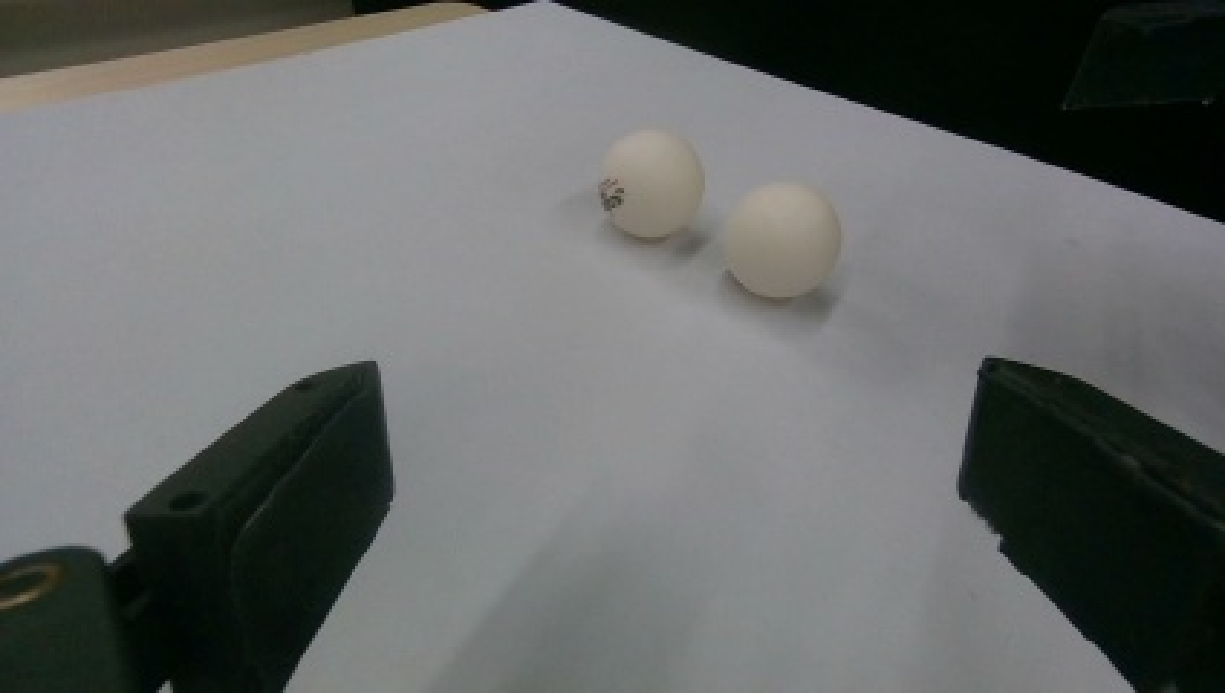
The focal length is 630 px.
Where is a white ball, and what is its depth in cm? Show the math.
Location: (651, 180)
Edges: (652, 131), (652, 235)
Size in pixels = 235 - 131 = 104 px
Real size: about 3.7 cm
Distance from the camera = focal length * real size / size in pixels = 630 * 3.7 / 104 = 22.4 cm
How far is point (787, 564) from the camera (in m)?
0.149
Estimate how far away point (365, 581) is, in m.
0.136
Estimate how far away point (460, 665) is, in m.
0.125
